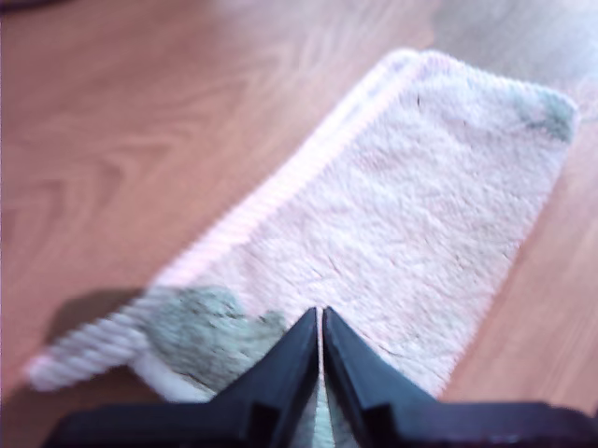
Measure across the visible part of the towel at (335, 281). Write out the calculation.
Real span ≈ 14.1 cm
Opposite edges: (256, 190), (431, 393)
Apparent span = √((431 − 256)² + (393 − 190)²) = 268 px
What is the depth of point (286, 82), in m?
0.291
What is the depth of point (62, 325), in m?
0.195
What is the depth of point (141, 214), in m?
0.228
